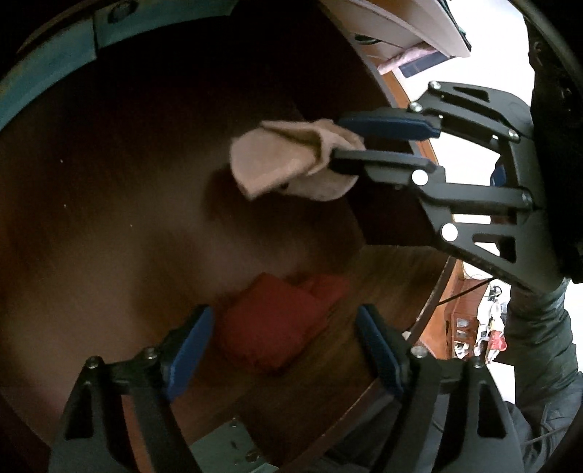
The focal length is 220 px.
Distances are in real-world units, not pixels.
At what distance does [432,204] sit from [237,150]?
117 millimetres

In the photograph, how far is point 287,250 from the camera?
0.501ft

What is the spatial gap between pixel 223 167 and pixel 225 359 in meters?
0.124

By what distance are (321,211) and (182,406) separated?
0.178 metres

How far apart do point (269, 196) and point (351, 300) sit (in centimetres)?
9.1

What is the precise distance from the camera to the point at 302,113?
157 millimetres

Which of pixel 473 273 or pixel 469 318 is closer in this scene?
pixel 469 318

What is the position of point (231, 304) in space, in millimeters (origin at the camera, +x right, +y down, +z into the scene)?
(-34, 35, 134)

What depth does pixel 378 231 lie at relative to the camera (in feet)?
0.563

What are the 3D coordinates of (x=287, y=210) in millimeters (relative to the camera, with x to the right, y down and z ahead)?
(2, -27, 152)

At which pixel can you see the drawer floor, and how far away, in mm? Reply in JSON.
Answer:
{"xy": [109, 218], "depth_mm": 97}

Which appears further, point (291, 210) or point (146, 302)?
point (291, 210)

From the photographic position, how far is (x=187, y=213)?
0.121 m

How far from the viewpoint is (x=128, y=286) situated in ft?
0.342

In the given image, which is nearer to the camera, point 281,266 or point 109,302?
point 109,302

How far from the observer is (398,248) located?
16.1 centimetres

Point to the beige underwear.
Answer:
(270, 164)

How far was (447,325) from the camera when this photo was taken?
164.0cm

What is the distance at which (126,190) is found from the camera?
0.102 meters
